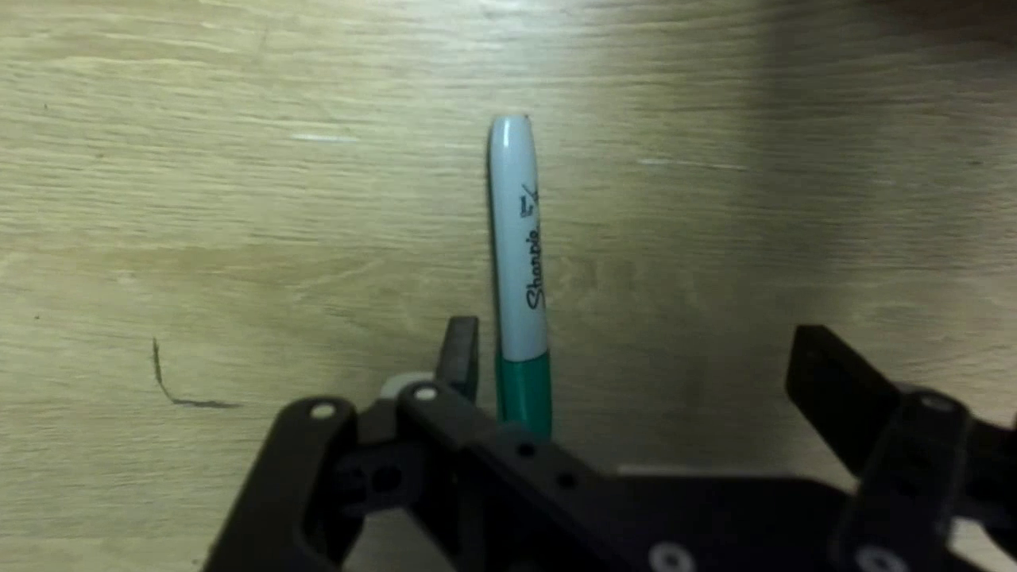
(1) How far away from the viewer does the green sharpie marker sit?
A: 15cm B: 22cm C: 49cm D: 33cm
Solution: B: 22cm
